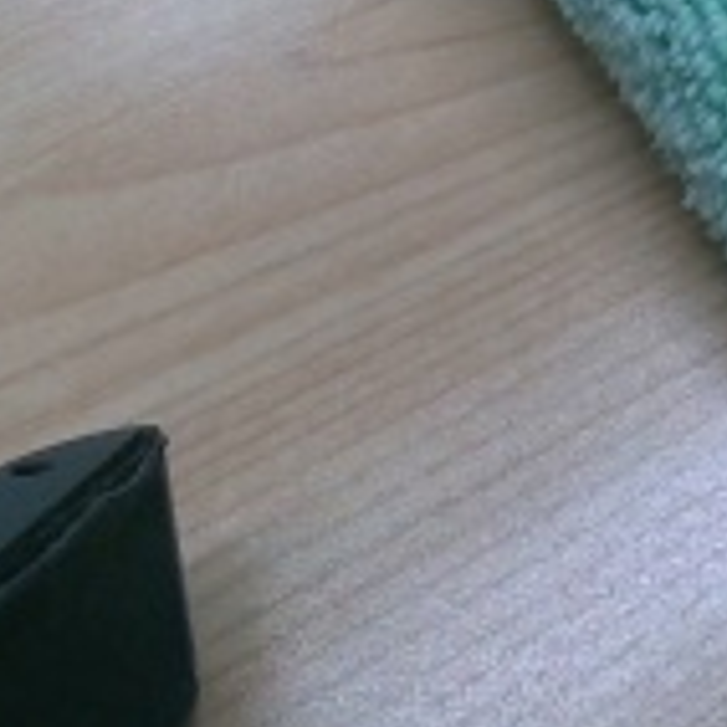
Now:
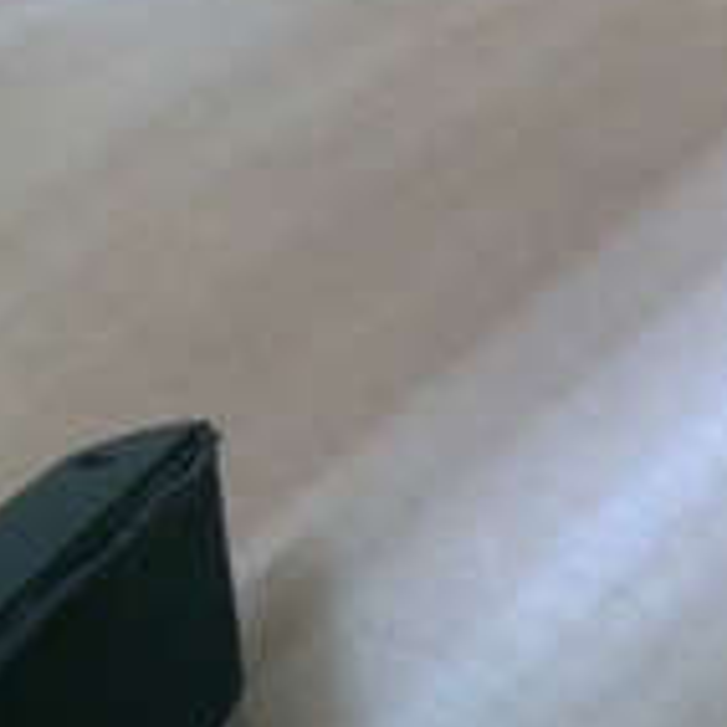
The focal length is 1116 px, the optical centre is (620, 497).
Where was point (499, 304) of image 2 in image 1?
out of view
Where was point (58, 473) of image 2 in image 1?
on the gripper
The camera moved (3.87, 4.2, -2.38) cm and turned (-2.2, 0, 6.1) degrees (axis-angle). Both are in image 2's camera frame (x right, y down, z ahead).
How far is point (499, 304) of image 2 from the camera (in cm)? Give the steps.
Same point in image 1: out of view, so can't triangulate
Depth ≈ 11.9 cm
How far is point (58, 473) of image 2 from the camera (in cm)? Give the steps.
Same point in image 1: it moves with the camera, so can't triangulate
Depth ≈ 8.2 cm
